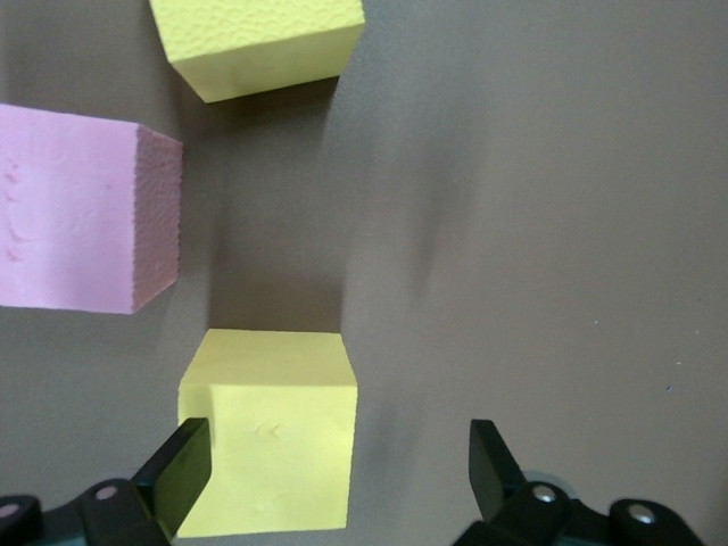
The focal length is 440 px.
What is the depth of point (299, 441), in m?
0.16
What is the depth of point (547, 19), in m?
0.21
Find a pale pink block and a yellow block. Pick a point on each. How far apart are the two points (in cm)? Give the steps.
Pale pink block: at (85, 211), depth ≈ 13.4 cm
Yellow block: at (267, 438), depth ≈ 15.7 cm
Difference in the image plane ≈ 9.3 cm
Depth difference = 15.7 − 13.4 = 2.3 cm
Straight-line distance = √(difference in the image plane² + depth difference²) = √(9.3² + 2.3²) = 9.6 cm
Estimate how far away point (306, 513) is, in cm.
16.6
